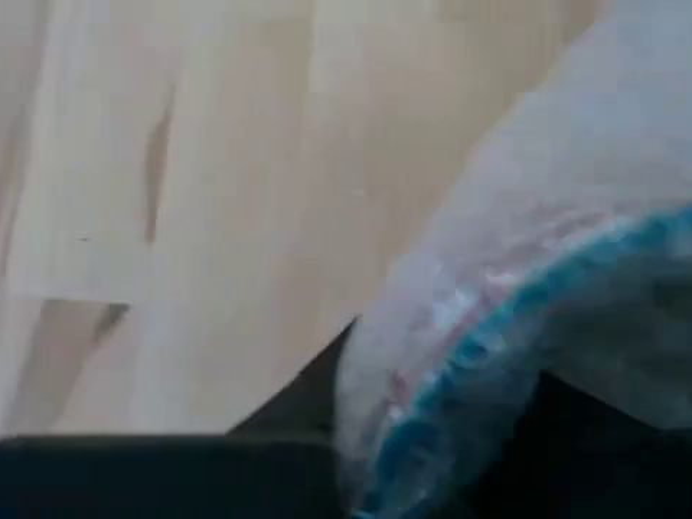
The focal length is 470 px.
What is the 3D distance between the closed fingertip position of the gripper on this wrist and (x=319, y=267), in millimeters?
33

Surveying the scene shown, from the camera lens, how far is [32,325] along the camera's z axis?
12.5cm

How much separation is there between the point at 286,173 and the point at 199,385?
0.061 m

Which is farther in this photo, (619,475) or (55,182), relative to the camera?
(55,182)

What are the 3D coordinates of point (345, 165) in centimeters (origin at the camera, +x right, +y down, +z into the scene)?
(0.0, -2.6, 12.8)

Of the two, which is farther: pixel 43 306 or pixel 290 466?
pixel 43 306

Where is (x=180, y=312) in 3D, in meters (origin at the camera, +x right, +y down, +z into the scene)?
(-0.044, 0.014, 0.125)

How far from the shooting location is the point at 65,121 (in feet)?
0.417

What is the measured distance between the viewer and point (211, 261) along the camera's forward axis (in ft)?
0.414

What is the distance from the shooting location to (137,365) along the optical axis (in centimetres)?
12.5

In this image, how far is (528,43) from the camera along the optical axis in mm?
130

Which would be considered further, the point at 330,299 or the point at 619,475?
the point at 330,299

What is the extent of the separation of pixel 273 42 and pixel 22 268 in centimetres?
9.0

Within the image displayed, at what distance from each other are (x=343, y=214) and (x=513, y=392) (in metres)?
0.073

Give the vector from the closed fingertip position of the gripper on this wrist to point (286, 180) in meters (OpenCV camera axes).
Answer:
(-0.031, -0.040, 0.019)

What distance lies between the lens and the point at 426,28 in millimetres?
130

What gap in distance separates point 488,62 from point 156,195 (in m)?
0.098

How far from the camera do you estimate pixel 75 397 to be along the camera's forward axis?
0.407 feet

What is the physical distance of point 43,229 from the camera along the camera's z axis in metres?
0.126

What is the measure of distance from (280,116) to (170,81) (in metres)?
0.031

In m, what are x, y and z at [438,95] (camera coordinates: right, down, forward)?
(0.026, -0.046, 0.129)

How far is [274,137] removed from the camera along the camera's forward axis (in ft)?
0.420

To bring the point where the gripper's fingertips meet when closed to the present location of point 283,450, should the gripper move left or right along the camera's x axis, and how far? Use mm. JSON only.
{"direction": "left", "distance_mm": 19}

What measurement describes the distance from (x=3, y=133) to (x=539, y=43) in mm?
148
